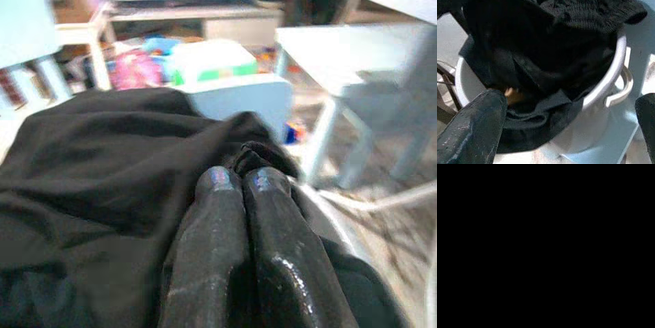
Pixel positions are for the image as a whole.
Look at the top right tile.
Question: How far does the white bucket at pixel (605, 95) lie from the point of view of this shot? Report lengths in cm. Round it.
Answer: about 28 cm

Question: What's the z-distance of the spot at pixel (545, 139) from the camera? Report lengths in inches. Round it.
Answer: about 10 in

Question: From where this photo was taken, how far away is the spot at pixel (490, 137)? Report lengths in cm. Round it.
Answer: about 8 cm

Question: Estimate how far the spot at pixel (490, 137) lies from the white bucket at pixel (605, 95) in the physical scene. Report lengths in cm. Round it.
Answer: about 23 cm

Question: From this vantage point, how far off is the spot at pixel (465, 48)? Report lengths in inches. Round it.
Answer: about 17 in

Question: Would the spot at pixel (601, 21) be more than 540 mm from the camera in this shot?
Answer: no

